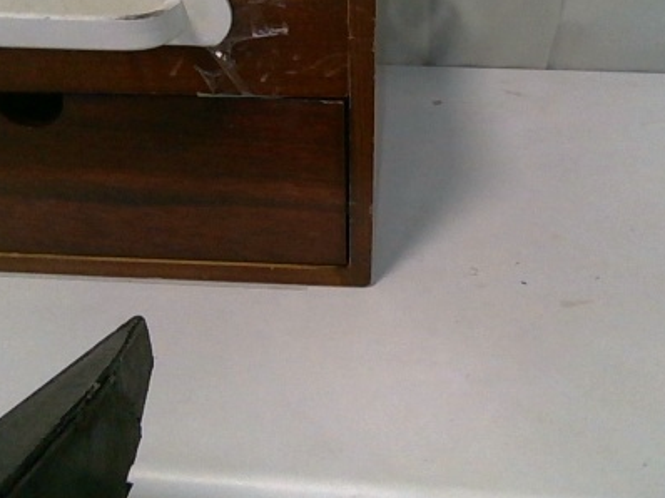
left or right for the white handle
=> left
Which way to the drawer at (106, 184) from the tool tip, left or right?
=> left
